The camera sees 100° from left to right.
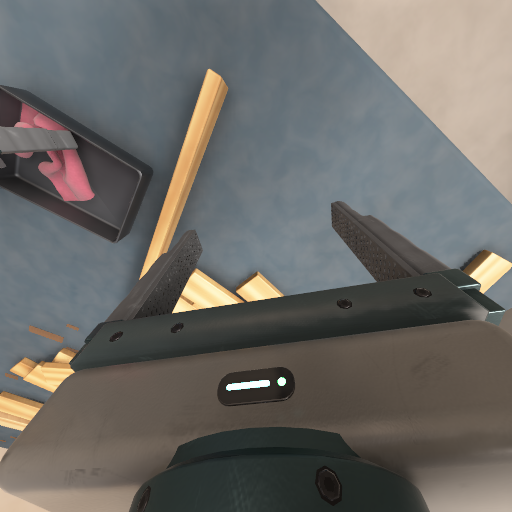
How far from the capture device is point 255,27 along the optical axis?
0.30 m

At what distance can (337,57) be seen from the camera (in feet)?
1.04

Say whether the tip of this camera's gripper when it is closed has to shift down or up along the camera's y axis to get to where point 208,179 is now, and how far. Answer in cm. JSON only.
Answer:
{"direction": "up", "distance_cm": 11.8}

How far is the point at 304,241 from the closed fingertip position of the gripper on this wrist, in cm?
27.5

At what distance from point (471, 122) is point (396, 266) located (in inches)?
57.47

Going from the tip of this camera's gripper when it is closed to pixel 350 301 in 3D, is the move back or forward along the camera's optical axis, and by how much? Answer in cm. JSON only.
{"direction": "back", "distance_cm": 13.6}

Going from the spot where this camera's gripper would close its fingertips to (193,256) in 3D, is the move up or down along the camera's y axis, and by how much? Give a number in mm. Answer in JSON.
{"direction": "down", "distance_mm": 27}

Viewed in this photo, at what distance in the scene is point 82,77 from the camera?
1.093 feet

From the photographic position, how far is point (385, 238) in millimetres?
119

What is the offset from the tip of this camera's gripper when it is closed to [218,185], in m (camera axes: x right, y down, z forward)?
(-0.079, -0.108, 0.203)

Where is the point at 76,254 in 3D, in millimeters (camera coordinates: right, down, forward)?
(-409, -3, 487)

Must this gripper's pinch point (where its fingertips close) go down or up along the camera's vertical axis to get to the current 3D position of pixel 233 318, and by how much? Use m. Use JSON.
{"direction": "down", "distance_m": 0.049}

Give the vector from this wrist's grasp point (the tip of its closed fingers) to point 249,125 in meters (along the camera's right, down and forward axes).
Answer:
(-0.018, -0.193, 0.154)

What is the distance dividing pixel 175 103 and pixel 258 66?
0.14 m

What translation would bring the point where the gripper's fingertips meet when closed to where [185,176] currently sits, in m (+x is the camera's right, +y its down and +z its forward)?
(-0.117, -0.097, 0.127)

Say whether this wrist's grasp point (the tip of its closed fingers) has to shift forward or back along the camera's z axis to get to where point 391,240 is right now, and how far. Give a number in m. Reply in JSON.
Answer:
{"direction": "back", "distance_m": 0.090}

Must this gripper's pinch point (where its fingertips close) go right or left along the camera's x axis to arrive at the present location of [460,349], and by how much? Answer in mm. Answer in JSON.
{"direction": "right", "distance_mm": 41}

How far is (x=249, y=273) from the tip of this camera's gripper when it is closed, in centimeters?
30.8

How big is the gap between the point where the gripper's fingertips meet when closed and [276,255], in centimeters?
27.9

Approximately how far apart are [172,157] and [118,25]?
0.18 meters
